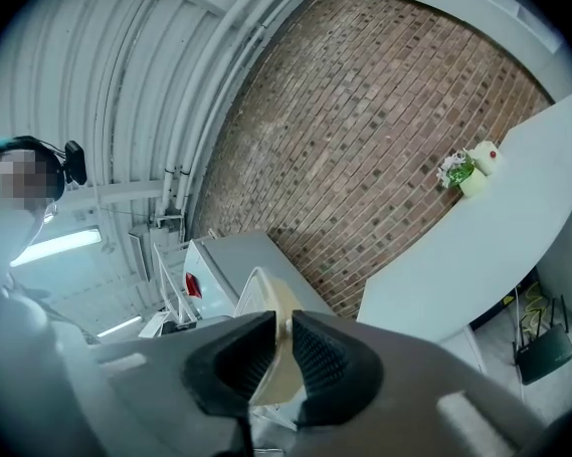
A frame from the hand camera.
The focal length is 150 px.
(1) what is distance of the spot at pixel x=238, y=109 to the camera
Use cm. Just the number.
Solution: 110.2
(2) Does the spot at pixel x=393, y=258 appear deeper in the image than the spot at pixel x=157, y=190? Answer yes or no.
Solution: No
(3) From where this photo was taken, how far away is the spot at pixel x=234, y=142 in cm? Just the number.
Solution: 118.5
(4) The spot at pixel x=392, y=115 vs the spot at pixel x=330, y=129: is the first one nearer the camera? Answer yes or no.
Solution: Yes
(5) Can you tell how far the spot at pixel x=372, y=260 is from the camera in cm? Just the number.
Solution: 76.8
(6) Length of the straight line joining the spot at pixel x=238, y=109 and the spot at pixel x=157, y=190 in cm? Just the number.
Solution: 116.3
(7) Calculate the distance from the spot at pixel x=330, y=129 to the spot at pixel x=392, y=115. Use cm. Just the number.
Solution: 33.8
